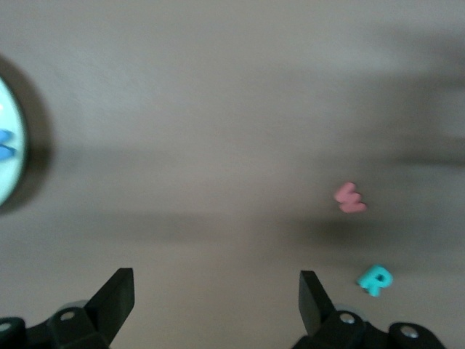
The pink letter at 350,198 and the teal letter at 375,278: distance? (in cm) Approximately 10.4 cm.
